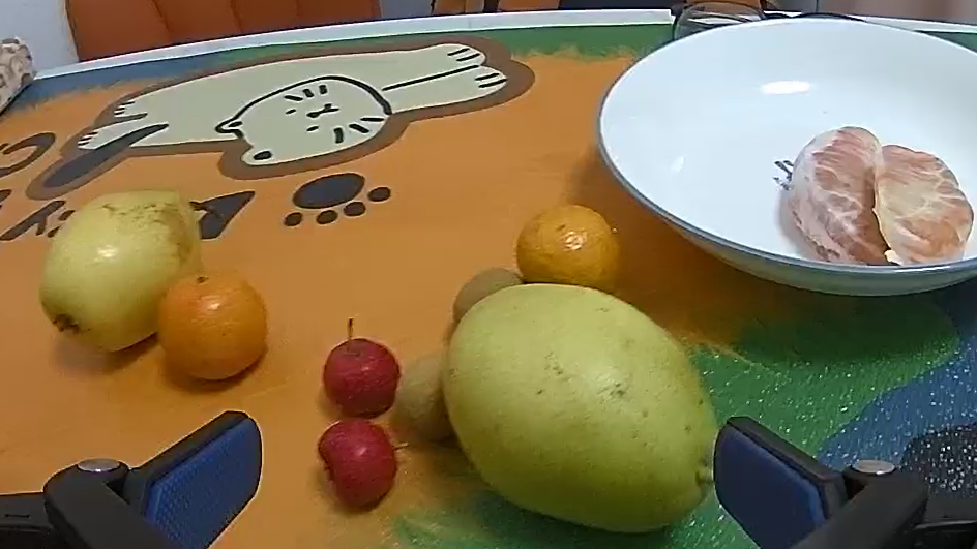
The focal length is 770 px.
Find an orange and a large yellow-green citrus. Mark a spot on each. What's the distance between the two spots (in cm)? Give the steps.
Orange: at (211, 326), depth ≈ 26.6 cm
Large yellow-green citrus: at (579, 408), depth ≈ 17.7 cm
Gap in the image plane ≈ 12.1 cm
Depth gap = 26.6 − 17.7 = 8.9 cm
Total distance = √(gap in the image plane² + depth gap²) = √(12.1² + 8.9²) = 15.0 cm
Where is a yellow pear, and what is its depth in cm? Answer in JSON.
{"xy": [118, 269], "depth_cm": 27.8}
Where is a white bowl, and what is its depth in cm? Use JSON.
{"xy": [711, 134], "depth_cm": 33.9}
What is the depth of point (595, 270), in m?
0.257
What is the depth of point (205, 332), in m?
0.265
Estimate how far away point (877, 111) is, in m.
0.334
